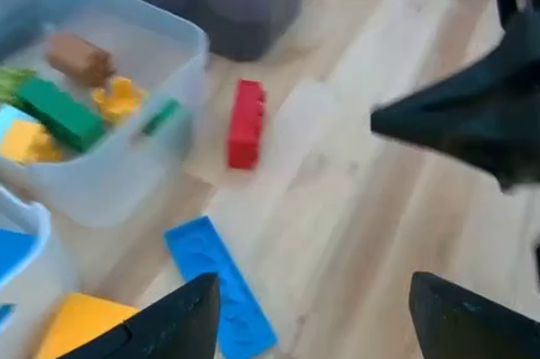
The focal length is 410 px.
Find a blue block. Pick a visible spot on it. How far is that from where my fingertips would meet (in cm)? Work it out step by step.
Where the fingertips would meet: pixel (322, 292), depth ≈ 11.0 cm
Blue block: pixel (247, 337), depth ≈ 24.2 cm
Ahead = object depth − fingertip depth = 24.2 − 11.0 = 13.2 cm
Right of the fingertips ≈ -3.2 cm
Down from the fingertips ≈ 5.0 cm
Straight-line distance = √(ahead² + right² + down²) = √(13.2² + (-3.2)² + 5.0²) = 14.5 cm
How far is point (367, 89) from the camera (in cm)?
38.0
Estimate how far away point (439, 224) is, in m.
0.311
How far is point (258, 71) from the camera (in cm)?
37.6
